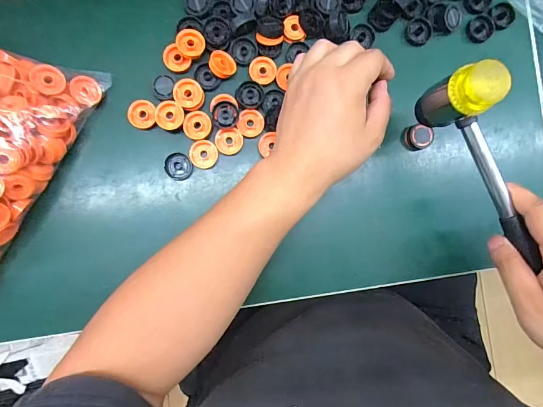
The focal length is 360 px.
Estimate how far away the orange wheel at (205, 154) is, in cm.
34.0
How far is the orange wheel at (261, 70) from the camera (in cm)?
34.7
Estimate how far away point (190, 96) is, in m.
0.326
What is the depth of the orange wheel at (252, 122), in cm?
34.4
